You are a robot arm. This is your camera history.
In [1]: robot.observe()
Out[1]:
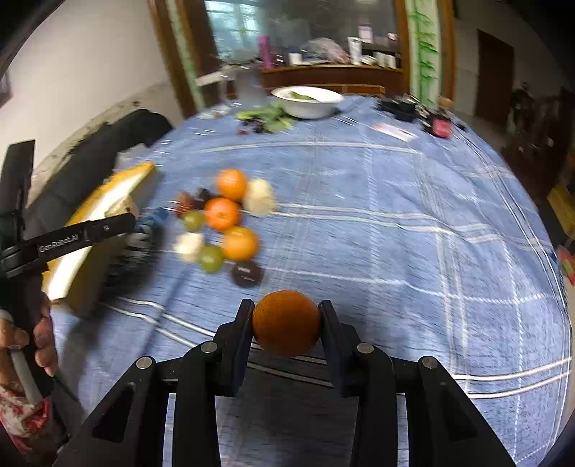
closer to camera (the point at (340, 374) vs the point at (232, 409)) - The point at (340, 374)
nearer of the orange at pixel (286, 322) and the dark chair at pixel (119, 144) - The orange
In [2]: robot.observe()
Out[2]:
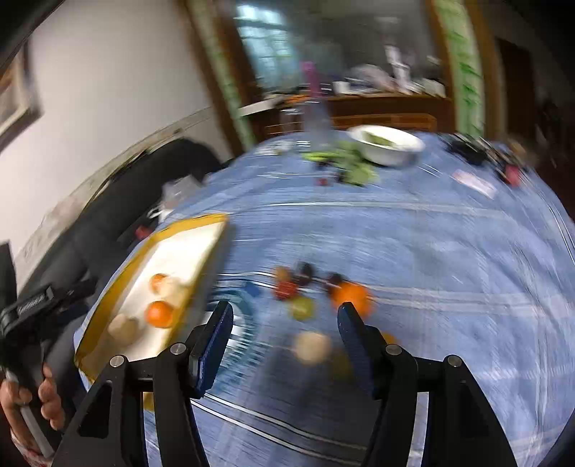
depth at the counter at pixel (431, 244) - 22.8 cm
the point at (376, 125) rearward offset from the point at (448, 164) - 57.6 cm
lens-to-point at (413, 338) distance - 16.1 cm
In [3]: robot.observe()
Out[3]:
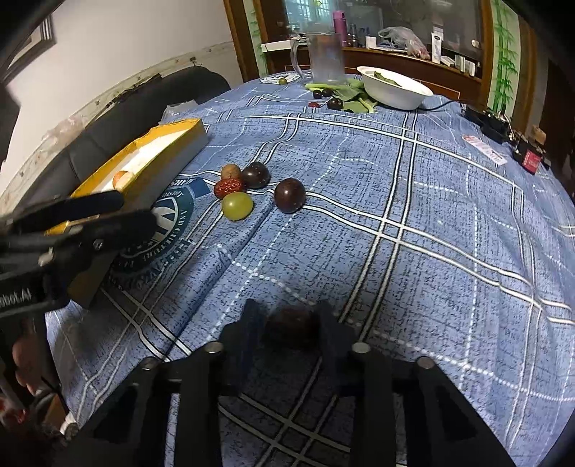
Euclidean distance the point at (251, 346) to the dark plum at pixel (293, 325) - 2.7 cm
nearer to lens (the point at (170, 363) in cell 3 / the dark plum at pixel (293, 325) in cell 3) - The point at (170, 363) in cell 3
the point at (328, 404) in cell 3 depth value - 9.3 cm
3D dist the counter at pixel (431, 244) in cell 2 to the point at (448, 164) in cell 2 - 27.4 cm
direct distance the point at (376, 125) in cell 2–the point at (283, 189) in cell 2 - 86.3 cm
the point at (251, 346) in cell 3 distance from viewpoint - 8.9 cm
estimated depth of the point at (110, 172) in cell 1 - 87.3 cm
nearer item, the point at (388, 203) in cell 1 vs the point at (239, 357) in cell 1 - The point at (239, 357) in cell 1
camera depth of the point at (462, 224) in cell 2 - 22.9 cm
